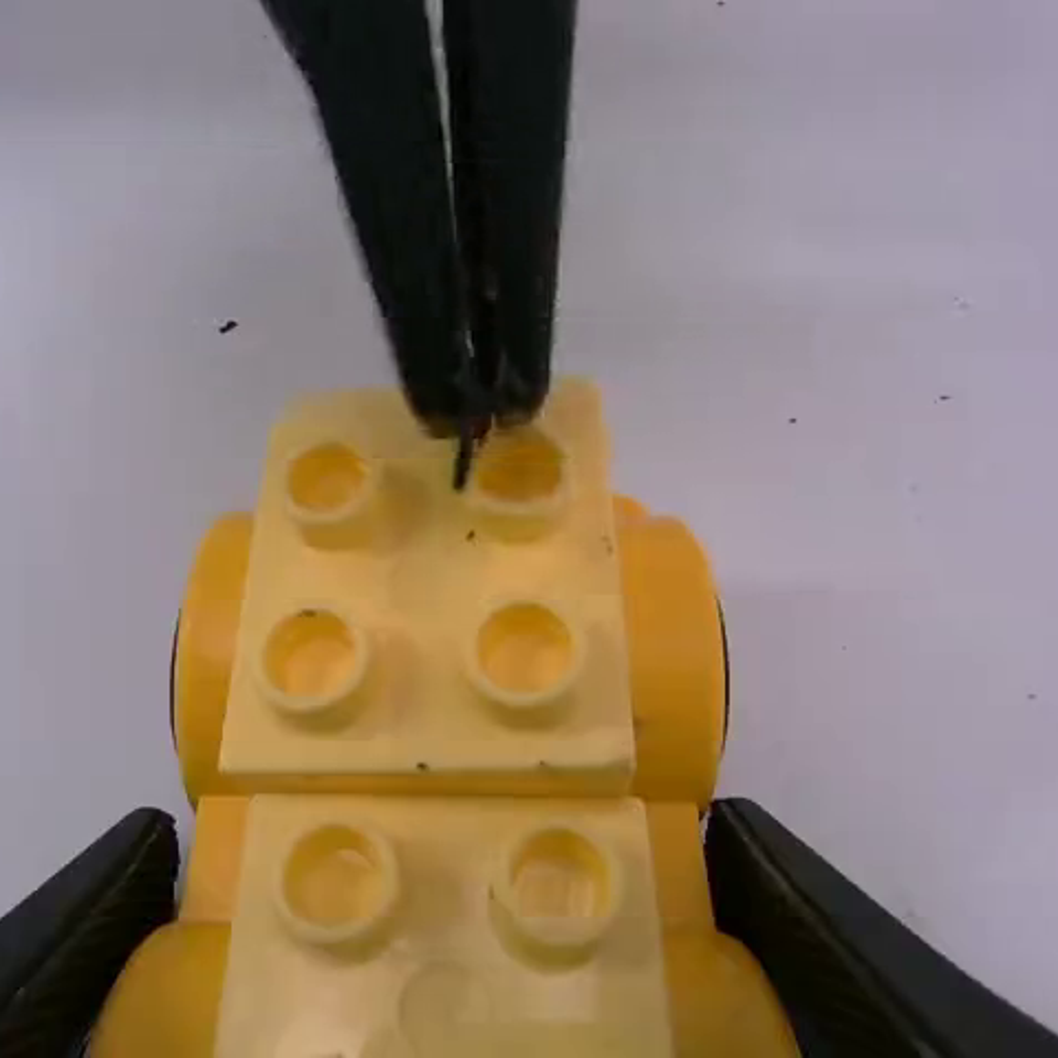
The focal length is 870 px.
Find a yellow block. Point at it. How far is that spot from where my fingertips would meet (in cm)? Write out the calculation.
Where the fingertips would meet: at (452, 856), depth ≈ 9.5 cm
Yellow block: at (430, 633), depth ≈ 7.0 cm
Forward = object depth - fingertip depth = 7.0 - 9.5 = -2.5 cm
Right of the fingertips ≈ -0.2 cm
Down from the fingertips ≈ -2.7 cm
Total distance = √(forward² + right² + down²) = √((-2.5)² + (-0.2)² + (-2.7)²) = 3.7 cm
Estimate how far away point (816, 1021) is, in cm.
6.7
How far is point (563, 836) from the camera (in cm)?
6.4
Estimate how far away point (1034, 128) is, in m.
0.201
